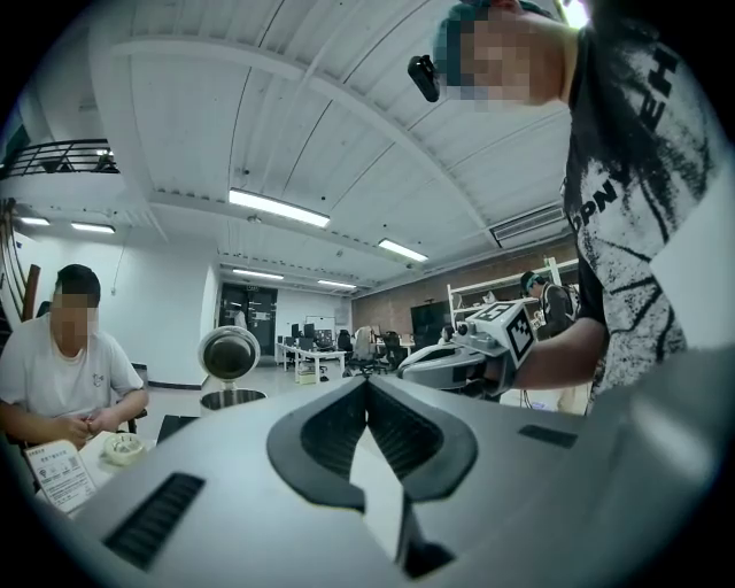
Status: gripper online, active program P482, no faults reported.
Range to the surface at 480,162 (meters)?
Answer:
Looks like 1.5 metres.
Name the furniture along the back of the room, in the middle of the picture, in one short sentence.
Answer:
There are desks and office chairs there.
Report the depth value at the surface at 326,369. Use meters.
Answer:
The camera is 4.4 metres from the surface at 326,369.
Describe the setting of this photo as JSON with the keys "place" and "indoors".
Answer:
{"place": "open office or workshop", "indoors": true}
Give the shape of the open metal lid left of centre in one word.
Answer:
Round
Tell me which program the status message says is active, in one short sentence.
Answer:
The active program is P482.
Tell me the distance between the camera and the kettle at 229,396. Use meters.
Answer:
Roughly 0.3 metres.
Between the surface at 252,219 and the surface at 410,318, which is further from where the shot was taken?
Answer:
The surface at 410,318 is the more distant one.
